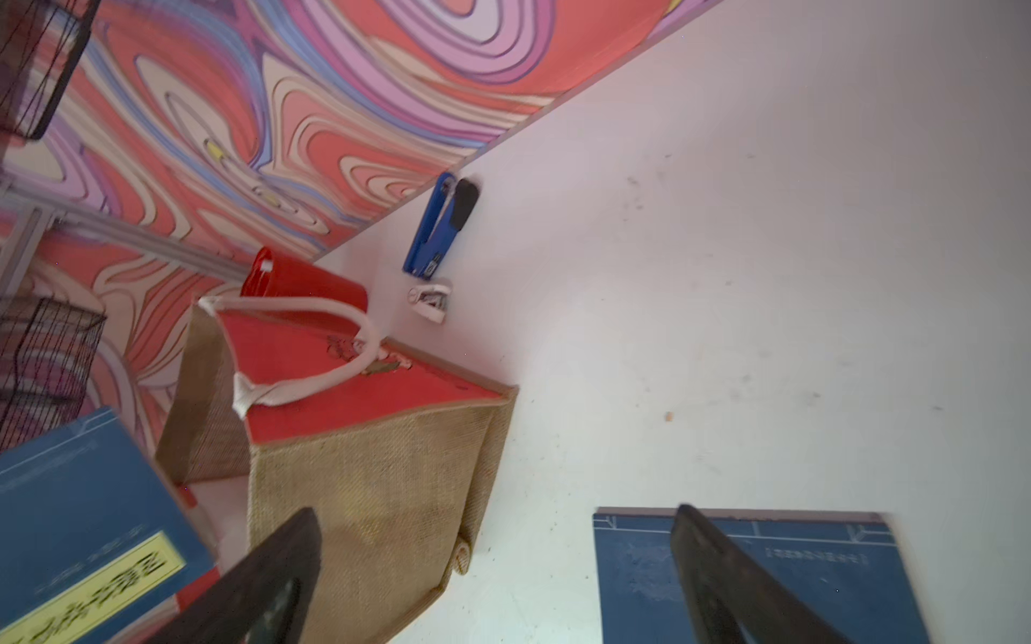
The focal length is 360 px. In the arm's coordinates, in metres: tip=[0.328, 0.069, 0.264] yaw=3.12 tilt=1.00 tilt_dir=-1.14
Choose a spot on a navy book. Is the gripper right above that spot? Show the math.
Navy book: pixel (832, 557)
Spot straight below the gripper: (676, 499)
Error right in the image ≈ 0.088 m
Error up in the image ≈ -0.029 m
Image right, in the arm's axes = (cos(yaw), sin(yaw)) = (cos(3.12), sin(3.12)) = (-1.000, 0.022)
Image up, in the arm's axes = (-sin(yaw), cos(yaw)) = (-0.022, -1.000)
Move = error right · image right + error up · image up = 0.088 · (-1.000, 0.022) + (-0.029) · (-0.022, -1.000) = (-0.087, 0.031) m
New position = tip + move = (0.328, 0.069) + (-0.087, 0.031) = (0.241, 0.100) m
Distance to move = √((-0.087)² + 0.031²) = 0.092 m
Lined up (within 0.02 m)? 0.092 ≥ 0.02, so no
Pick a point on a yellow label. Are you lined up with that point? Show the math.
Yellow label: pixel (73, 613)
Spot straight below the gripper: (676, 499)
Error right in the image ≈ -0.305 m
Error up in the image ≈ -0.062 m
Image right, in the arm's axes = (cos(yaw), sin(yaw)) = (cos(3.12), sin(3.12)) = (-1.000, 0.022)
Image up, in the arm's axes = (-sin(yaw), cos(yaw)) = (-0.022, -1.000)
Move = error right · image right + error up · image up = -0.305 · (-1.000, 0.022) + (-0.062) · (-0.022, -1.000) = (0.306, 0.055) m
New position = tip + move = (0.328, 0.069) + (0.306, 0.055) = (0.634, 0.124) m
Distance to move = √(0.306² + 0.055²) = 0.311 m
Lined up (within 0.02 m)? 0.311 ≥ 0.02, so no
